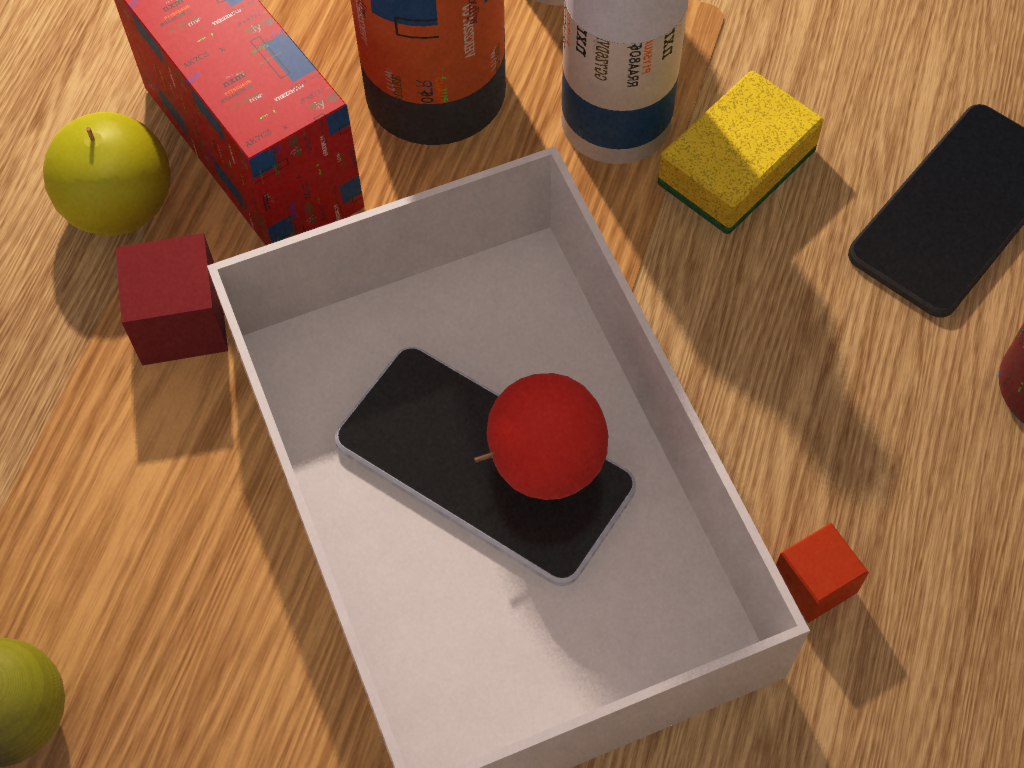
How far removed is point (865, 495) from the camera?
0.817 metres

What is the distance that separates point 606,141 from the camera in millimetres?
899

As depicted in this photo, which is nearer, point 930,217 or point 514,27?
point 930,217

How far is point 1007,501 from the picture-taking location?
2.671 ft

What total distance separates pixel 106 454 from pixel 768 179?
40.8 cm

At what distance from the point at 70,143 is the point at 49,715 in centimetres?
32.0

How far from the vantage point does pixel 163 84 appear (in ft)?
2.915

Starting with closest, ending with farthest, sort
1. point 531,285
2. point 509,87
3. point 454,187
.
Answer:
1. point 454,187
2. point 531,285
3. point 509,87

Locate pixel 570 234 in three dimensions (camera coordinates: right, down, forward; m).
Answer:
(0.033, -0.084, 0.853)

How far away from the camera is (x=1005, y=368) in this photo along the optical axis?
0.830m

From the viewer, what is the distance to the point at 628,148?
0.904 m

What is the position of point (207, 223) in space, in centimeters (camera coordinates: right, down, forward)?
(-18.1, -9.5, 90.1)

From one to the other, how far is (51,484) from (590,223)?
0.325 metres

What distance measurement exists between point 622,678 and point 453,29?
1.191 feet

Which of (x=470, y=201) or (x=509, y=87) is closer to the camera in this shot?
(x=470, y=201)

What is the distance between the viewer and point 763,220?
899 mm

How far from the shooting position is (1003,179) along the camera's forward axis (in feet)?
2.957
